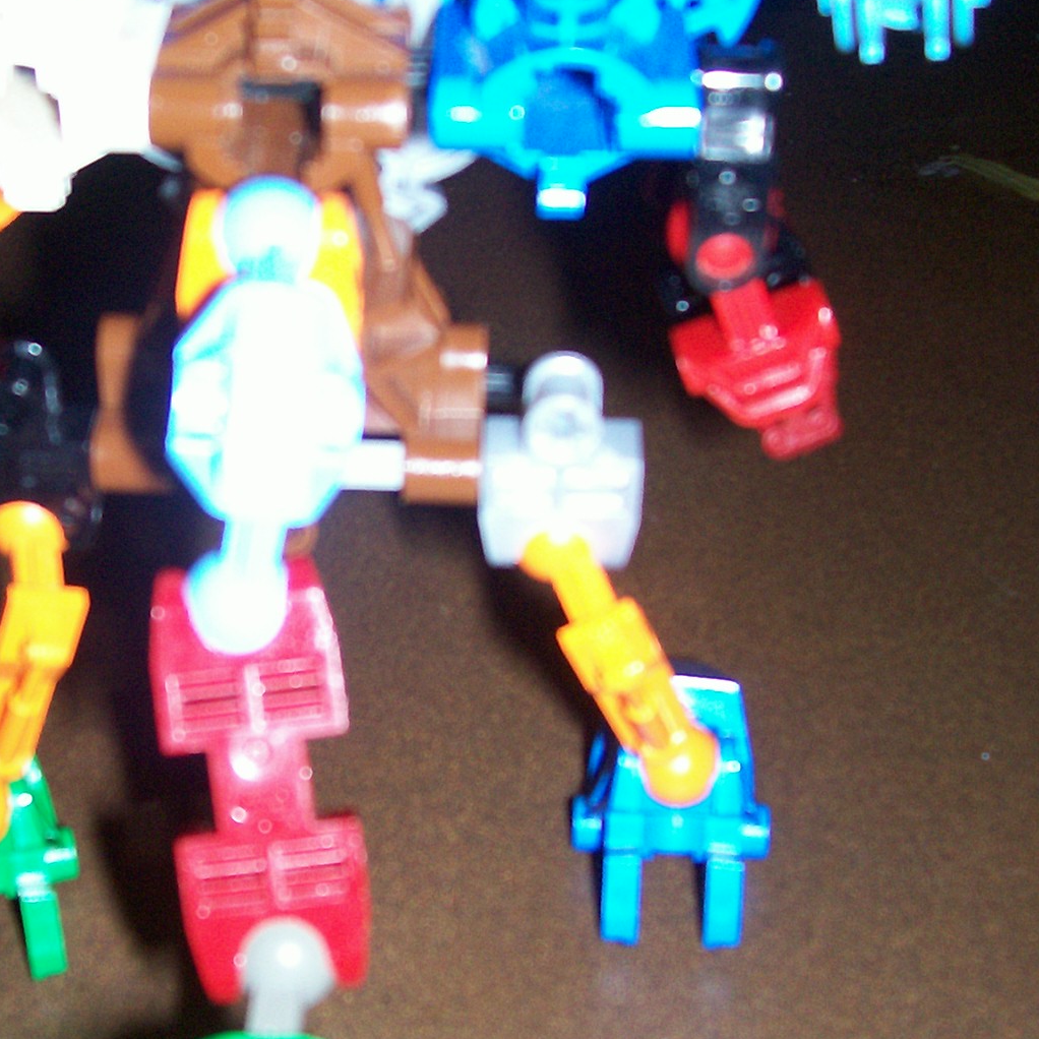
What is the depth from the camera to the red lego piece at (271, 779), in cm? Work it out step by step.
Opposite edges: (174, 570), (234, 1002)
Physical size parallel to the image plane ≈ 4.8 cm
Size in the image = sqrt((234 - 174)^2 + (1002 - 570)^2) = 436 px
Focal length ≈ 2040 px
Distance = focal length * physical size / size in the image = 2040 * 4.8 / 436 = 22.5 cm
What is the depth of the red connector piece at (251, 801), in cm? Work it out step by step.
Opposite edges: (181, 571), (234, 1003)
Physical size parallel to the image plane ≈ 4.7 cm
Size in the image = sqrt((234 - 181)^2 + (1003 - 571)^2) = 435 px
Distance = focal length * physical size / size in the image = 2040 * 4.7 / 435 = 22.0 cm
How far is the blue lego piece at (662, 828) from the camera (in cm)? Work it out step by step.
Opposite edges: (707, 676), (707, 949)
Physical size parallel to the image plane ≈ 3.5 cm
Size in the image = 949 - 676 = 273 px
Distance = focal length * physical size / size in the image = 2040 * 3.5 / 273 = 26.2 cm
